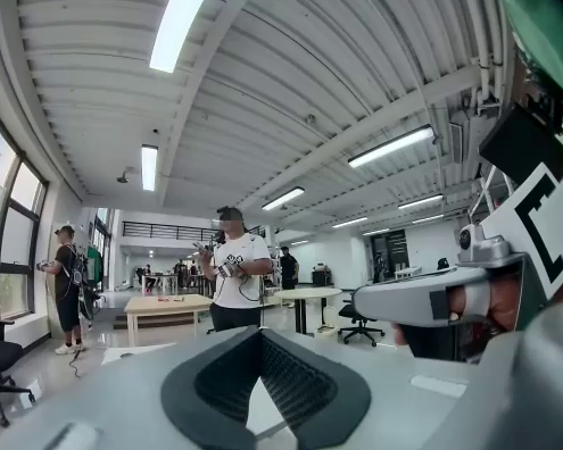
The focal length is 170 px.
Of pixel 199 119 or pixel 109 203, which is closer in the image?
pixel 199 119

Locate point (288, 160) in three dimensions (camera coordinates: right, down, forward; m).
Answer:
(0.126, -1.070, 2.823)

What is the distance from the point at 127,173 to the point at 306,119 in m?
2.988

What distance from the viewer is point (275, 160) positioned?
2798mm

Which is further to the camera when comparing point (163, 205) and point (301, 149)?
point (163, 205)

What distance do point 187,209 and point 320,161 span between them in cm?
328.8

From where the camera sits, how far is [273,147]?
8.082ft

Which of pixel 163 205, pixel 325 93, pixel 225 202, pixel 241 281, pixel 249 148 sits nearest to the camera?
pixel 241 281

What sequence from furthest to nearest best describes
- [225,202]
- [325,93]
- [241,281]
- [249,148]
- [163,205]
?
[225,202] > [163,205] > [249,148] > [325,93] > [241,281]

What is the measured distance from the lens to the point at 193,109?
63.02 inches

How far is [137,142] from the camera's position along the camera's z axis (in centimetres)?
175.9

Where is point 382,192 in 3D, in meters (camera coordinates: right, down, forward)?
(2.603, -0.864, 4.207)

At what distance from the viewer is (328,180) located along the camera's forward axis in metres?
3.547

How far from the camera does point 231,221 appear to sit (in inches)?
51.31

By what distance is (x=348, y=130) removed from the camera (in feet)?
7.119

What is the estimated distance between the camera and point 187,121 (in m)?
1.719

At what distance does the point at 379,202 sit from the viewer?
491.5 centimetres

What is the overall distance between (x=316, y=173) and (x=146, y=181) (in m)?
2.942

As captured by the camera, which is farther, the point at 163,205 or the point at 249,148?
the point at 163,205

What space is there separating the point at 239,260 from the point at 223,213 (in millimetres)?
411

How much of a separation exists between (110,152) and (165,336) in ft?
9.920

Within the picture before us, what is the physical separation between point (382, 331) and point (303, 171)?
2784 millimetres

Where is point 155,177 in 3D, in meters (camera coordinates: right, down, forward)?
(-1.800, -0.741, 2.079)
